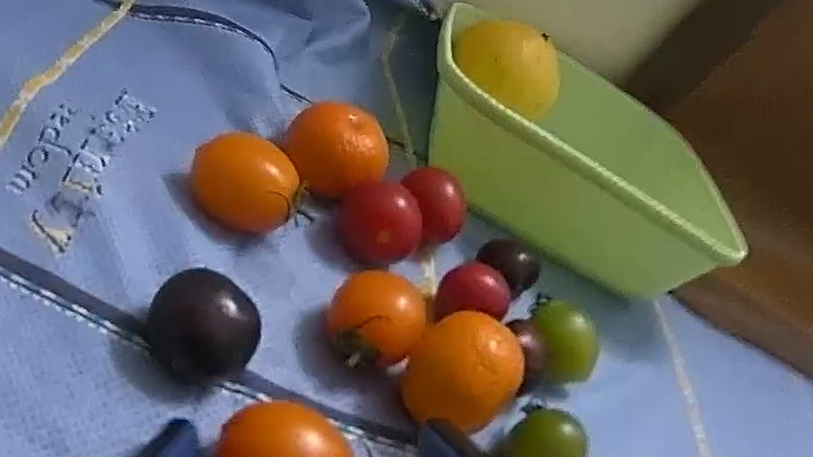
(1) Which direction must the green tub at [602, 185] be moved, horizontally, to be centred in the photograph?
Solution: Left.
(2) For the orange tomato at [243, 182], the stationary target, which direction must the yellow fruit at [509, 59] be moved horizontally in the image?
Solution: Left.
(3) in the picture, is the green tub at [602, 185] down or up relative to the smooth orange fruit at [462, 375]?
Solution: Up.
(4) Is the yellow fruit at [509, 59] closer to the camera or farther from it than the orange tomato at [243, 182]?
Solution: Farther.
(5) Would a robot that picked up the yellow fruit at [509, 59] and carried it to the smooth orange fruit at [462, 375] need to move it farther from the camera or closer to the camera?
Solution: Closer.
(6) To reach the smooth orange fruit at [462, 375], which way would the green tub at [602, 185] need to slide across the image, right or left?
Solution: Left.
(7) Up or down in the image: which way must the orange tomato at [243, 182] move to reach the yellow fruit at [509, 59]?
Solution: Up.
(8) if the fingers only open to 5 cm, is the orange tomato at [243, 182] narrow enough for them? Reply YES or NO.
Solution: YES.
